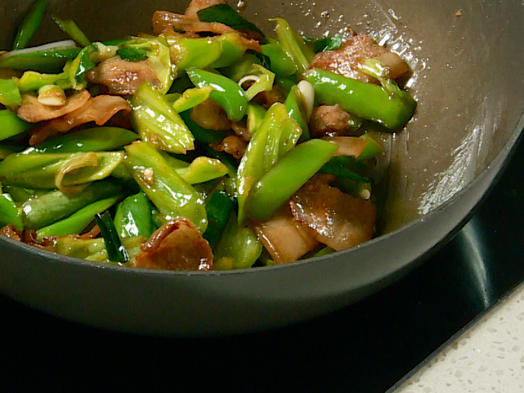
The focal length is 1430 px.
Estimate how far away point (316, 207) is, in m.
0.64
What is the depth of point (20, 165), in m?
0.67
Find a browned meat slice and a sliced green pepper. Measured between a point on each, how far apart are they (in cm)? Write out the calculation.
Browned meat slice: at (82, 116), depth ≈ 68.3 cm
Sliced green pepper: at (55, 169), depth ≈ 66.2 cm
Gap in the image plane ≈ 2.6 cm
Depth gap = 68.3 - 66.2 = 2.1 cm
Distance = sqrt(gap in the image plane^2 + depth gap^2) = sqrt(2.6^2 + 2.1^2) = 3.3 cm
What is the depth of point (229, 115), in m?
0.69
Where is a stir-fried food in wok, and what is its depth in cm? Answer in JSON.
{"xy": [170, 139], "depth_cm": 67.7}
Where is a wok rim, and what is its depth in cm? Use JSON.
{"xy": [257, 271], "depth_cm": 53.4}
